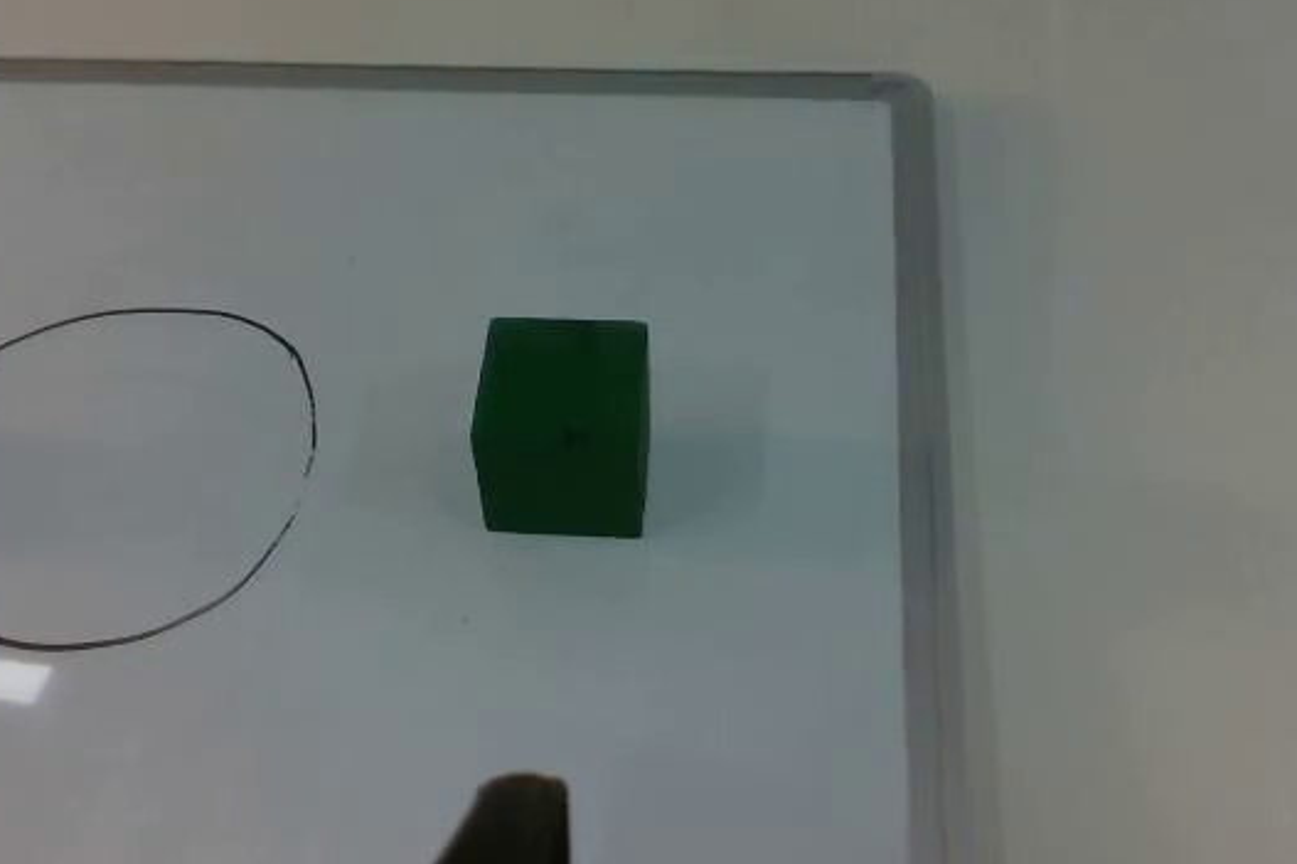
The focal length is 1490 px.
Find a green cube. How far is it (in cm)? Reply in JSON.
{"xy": [564, 427], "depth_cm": 42.5}
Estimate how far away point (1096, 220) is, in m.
0.551
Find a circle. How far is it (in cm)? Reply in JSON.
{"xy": [102, 473], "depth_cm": 49.2}
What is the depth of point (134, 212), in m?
0.577
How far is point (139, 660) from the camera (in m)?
0.445
